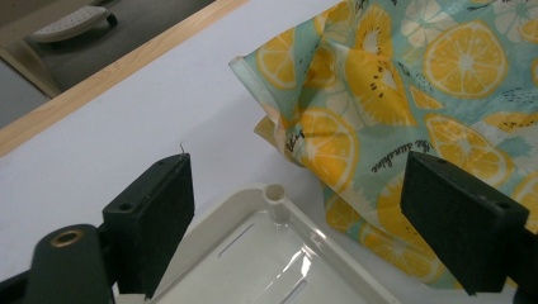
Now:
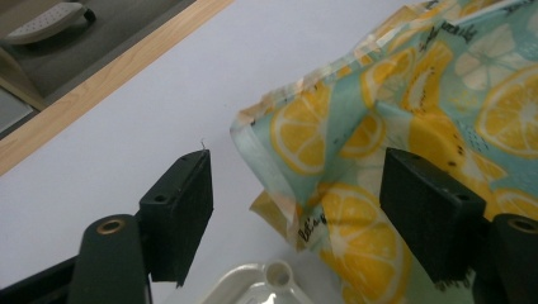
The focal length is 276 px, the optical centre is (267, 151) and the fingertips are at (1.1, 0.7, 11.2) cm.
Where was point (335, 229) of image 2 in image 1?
[310, 140]
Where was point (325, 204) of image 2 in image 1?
[303, 122]
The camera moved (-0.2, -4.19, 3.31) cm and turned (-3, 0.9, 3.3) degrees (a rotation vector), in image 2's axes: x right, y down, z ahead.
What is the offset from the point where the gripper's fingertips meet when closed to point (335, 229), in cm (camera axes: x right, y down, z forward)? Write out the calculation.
Same point in image 1: (310, 140)
Lens distortion: small
Without the rotation = (310, 140) rotated by (3, -0.9, -3.3) degrees = (305, 123)
Parallax in y = 123 − 229 = -106 px
Pixels from centre = 123 − 151 = -28 px
Depth = (focal length × move down − pixels from centre × move ahead) ÷ parallax = (276 × (-4.19) − (-28) × 3.31) ÷ (-106) = (-1156.44 − (-92.68)) ÷ (-106) = -1063.76 ÷ (-106) = 10.0 cm
Right of the camera = (x − centre x) × depth ÷ focal length = (335 − 267) × 10.0 ÷ 276 = 2.5 cm
Down from the camera = (y − centre y) × depth ÷ focal length = (229 − 151) × 10.0 ÷ 276 = 2.8 cm
Offset = (right, down, depth) − fingertips = (2.5, 2.8, 10.0) − (1.1, 0.7, 11.2) = (1.4, 2.1, -1.2) cm
Would closing now pinch that exact spot? maybe
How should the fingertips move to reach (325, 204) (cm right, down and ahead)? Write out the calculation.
Same point in image 1: (303, 122)
Lens distortion: small
Without the rotation = (303, 122) rotated by (3, -0.9, -3.3) degrees = (297, 105)
Parallax in y = 105 − 204 = -99 px
Pixels from centre = 105 − 151 = -46 px
Depth = (focal length × move down − pixels from centre × move ahead) ÷ parallax = (276 × (-4.19) − (-46) × 3.31) ÷ (-99) = (-1156.44 − (-152.26)) ÷ (-99) = -1004.18 ÷ (-99) = 10.1 cm
Right of the camera = (x − centre x) × depth ÷ focal length = (325 − 267) × 10.1 ÷ 276 = 2.1 cm
Down from the camera = (y − centre y) × depth ÷ focal length = (204 − 151) × 10.1 ÷ 276 = 1.9 cm
Offset = (right, down, depth) − fingertips = (2.1, 1.9, 10.1) − (1.1, 0.7, 11.2) = (1.0, 1.2, -1.1) cm
Would closing now pinch that exact spot? yes
